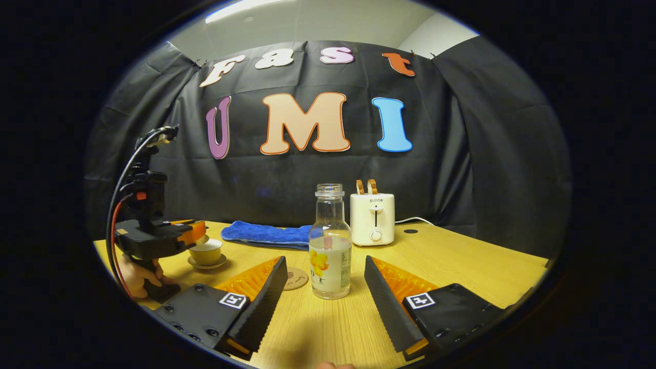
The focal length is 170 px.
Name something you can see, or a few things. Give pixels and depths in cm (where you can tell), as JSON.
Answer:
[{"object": "round cork coaster", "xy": [296, 278], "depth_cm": 29.4}, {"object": "uncovered teacup", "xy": [206, 251], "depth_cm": 25.5}, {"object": "clear water bottle", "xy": [330, 246]}]

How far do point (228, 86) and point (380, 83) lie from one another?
2.808 feet

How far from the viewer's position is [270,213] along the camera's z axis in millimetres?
709

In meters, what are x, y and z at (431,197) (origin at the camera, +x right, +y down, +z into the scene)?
(0.512, 0.049, 0.702)

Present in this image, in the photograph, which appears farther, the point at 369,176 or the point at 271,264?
the point at 369,176

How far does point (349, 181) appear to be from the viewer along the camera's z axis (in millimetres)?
692

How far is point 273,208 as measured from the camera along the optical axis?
2.314ft

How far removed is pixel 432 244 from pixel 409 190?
32.9 centimetres

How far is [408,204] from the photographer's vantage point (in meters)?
0.70

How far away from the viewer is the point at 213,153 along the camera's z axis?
0.67m

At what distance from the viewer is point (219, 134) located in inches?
25.88

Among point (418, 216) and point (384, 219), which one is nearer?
point (384, 219)

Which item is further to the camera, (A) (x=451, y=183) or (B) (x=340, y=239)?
(A) (x=451, y=183)

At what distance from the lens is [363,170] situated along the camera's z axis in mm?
689

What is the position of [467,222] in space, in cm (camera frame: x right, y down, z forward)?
(78.1, 21.2, 66.1)

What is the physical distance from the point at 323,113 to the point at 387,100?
0.34 meters

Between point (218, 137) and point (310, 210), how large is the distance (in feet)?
2.07

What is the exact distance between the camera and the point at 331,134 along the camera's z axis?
0.67 metres
